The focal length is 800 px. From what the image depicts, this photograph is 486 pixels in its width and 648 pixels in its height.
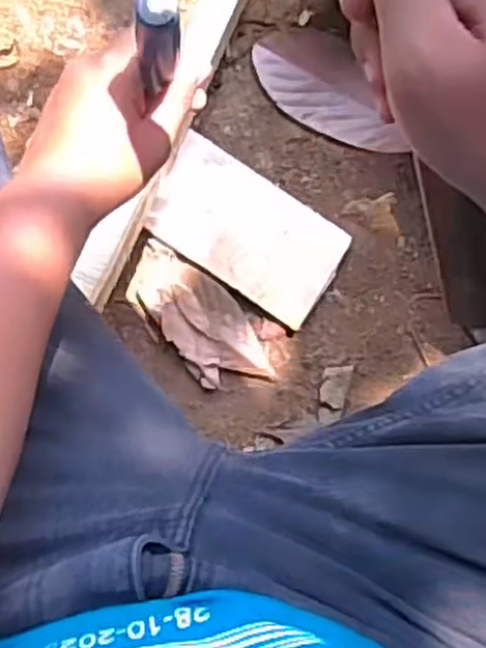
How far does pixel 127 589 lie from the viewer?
1.206ft

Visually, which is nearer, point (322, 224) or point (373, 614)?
point (373, 614)

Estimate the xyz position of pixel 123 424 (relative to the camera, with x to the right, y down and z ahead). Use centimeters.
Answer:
(-7.0, 5.9, 47.6)

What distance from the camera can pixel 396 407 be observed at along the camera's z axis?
502mm

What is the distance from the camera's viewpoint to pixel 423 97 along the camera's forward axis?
25.3 cm

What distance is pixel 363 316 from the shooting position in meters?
0.66

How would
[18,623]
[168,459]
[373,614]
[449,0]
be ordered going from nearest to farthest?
1. [449,0]
2. [18,623]
3. [373,614]
4. [168,459]

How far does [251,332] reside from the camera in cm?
65.6

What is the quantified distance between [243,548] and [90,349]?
0.17 m

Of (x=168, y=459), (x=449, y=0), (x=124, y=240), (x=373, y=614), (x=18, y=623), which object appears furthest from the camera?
(x=124, y=240)

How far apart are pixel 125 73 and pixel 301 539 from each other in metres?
0.28

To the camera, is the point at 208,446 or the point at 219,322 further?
the point at 219,322

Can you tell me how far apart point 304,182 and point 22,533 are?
0.38 m

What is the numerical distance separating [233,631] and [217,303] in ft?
1.13

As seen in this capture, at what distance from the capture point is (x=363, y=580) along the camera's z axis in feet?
1.41

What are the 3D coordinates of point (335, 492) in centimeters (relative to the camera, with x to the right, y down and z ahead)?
(5.0, 9.2, 44.8)

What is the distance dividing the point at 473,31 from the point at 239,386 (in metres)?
0.44

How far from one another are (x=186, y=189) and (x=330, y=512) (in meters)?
0.31

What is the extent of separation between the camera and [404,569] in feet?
1.41

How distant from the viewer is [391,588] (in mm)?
427

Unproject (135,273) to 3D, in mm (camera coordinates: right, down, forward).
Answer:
(-89, -42, 659)

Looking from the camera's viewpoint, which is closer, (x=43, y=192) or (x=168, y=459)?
(x=43, y=192)

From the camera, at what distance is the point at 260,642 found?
335 mm
